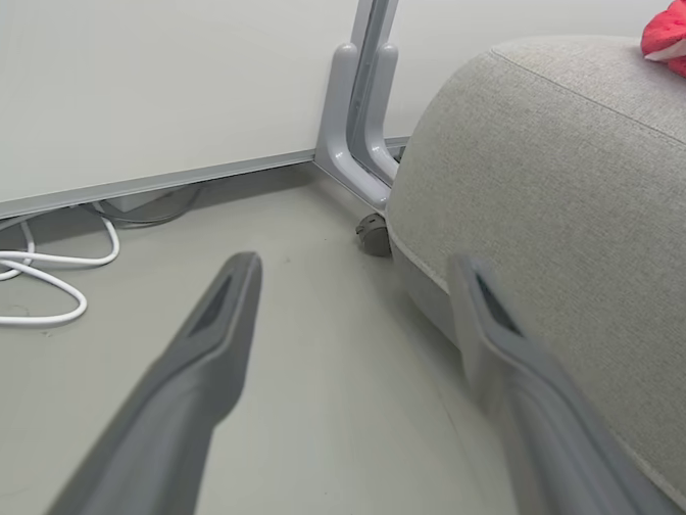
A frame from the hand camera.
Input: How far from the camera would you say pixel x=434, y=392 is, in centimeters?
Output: I'd say 55.0 centimeters.
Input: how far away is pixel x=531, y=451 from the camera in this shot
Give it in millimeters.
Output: I'd estimate 61 millimeters.
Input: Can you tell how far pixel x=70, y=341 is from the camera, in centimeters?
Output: 51.6 centimeters from the camera.
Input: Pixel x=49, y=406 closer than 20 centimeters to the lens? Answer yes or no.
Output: No.
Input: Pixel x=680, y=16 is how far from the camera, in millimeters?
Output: 379 millimeters, roughly.
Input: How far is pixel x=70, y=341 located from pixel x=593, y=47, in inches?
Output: Looks like 22.5 inches.
